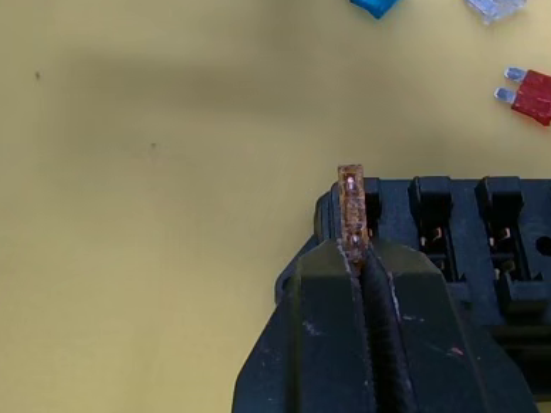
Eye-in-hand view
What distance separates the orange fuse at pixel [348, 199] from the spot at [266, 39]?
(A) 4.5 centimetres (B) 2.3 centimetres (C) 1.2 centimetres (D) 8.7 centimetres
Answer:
(D)
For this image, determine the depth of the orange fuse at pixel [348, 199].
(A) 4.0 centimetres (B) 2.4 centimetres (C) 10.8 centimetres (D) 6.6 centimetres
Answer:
(C)
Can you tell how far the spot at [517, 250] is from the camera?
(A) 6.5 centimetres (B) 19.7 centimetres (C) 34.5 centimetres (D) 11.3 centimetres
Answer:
(D)
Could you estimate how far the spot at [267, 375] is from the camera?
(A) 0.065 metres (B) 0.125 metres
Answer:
(A)
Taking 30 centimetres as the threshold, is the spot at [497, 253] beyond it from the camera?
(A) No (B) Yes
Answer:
(A)
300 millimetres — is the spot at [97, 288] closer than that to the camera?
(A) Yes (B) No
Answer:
(A)
